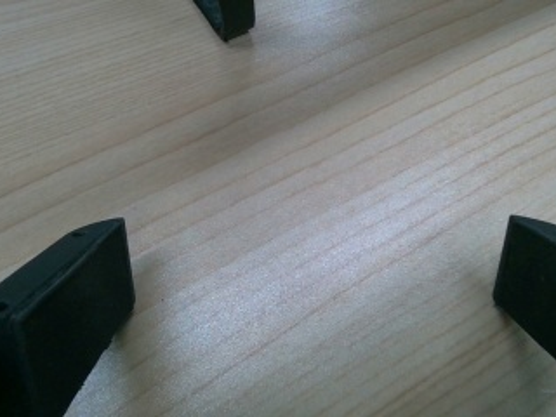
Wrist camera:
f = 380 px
Q: Point (527, 39) to point (327, 51), how far? I need it in millimeters.
A: approximately 38 mm
Q: Distance, point (183, 32) to point (49, 99)? I need it in millimeters.
A: approximately 27 mm
Q: Estimate the camera's range to point (376, 40). I need it in millimeters.
A: approximately 70 mm
Q: Give me the range from the camera to point (49, 99). I need it in millimeters.
A: approximately 63 mm
Q: Let me know the depth of point (377, 122). I need it in millimeters.
A: approximately 62 mm
